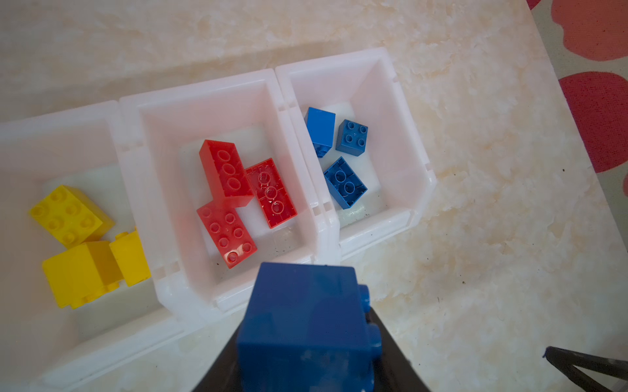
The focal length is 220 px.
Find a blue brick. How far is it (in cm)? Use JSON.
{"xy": [308, 343], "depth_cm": 6.4}
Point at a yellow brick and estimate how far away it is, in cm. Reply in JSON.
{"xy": [66, 213], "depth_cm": 19.0}
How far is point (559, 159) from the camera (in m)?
0.37
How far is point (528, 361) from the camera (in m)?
0.30
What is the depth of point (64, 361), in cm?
16.5
